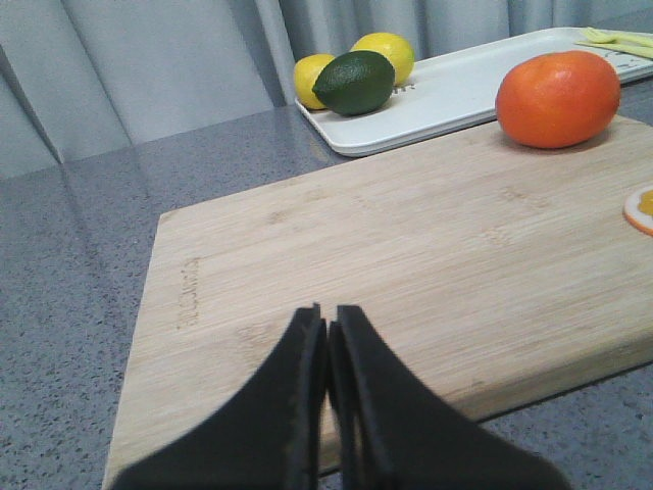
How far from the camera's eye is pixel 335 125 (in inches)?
20.35

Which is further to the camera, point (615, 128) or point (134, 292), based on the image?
point (615, 128)

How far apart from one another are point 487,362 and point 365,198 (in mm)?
158

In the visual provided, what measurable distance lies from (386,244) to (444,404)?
0.19 m

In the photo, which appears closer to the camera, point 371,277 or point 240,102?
point 371,277

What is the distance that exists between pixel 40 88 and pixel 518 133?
1.729 ft

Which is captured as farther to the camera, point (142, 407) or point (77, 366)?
point (77, 366)

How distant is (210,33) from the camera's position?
0.61 m

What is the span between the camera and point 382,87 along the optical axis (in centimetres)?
50.3

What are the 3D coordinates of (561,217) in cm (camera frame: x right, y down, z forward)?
(11.5, -0.3, 24.9)

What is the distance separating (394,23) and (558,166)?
44.2 centimetres

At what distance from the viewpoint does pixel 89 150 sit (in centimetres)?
62.8

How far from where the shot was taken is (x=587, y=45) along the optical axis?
604mm

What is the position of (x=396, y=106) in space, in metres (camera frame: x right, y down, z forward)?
(0.074, -0.125, 0.534)

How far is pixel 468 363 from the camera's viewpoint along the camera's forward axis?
17.6 centimetres

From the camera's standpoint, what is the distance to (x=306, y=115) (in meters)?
0.55

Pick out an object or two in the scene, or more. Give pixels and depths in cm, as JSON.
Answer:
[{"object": "glossy red-orange orange", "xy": [556, 99], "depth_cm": 29.8}]

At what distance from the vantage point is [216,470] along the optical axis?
5.4cm
